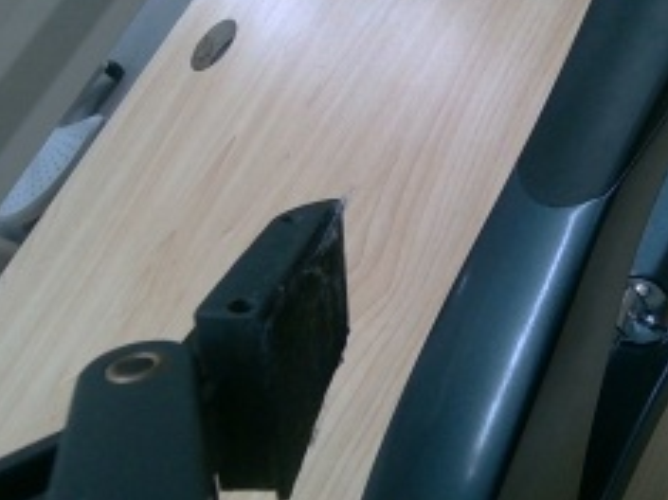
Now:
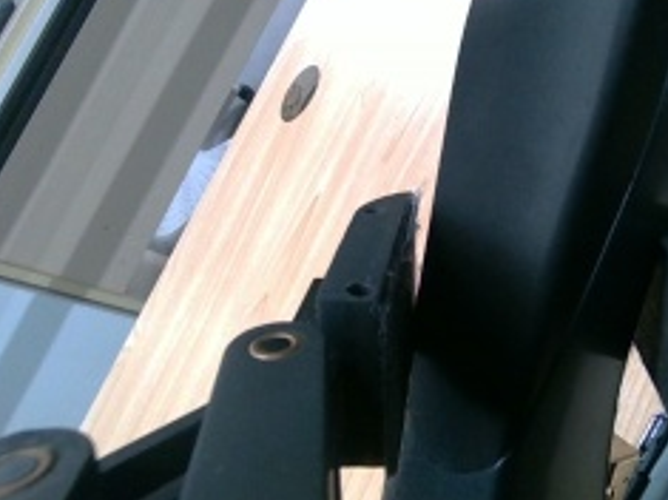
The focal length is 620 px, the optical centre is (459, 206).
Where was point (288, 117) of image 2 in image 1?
[199, 67]
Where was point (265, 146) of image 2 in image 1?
[172, 94]
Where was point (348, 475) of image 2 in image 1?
hidden
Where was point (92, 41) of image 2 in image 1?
out of view
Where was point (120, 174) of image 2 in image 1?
out of view
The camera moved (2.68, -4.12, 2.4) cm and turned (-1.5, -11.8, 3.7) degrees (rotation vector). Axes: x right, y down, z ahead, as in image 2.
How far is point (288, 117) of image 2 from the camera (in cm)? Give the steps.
Match in image 1: (199, 67)
Lens distortion: small
Without the rotation = (199, 67) rotated by (1.5, 11.8, -3.7) degrees = (330, 71)
Shift in y = 71 - 117 = -46 px
Pixels from centre = 71 - 206 = -135 px
Depth = (focal length * move down - pixels from centre * move ahead) / shift = (620 * (-4.12) - (-135) * 2.4) / (-46) = (-2554.4 - (-324)) / (-46) = -2230.4 / (-46) = 48.5 cm
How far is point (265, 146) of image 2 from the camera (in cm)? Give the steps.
Match in image 1: (172, 94)
Lens distortion: small
Without the rotation = (172, 94) rotated by (1.5, 11.8, -3.7) degrees = (308, 99)
Shift in y = 99 - 146 = -47 px
Pixels from centre = 99 - 206 = -107 px
Depth = (focal length * move down - pixels from centre * move ahead) / shift = (620 * (-4.12) - (-107) * 2.4) / (-47) = (-2554.4 - (-256.8)) / (-47) = -2297.6 / (-47) = 48.9 cm
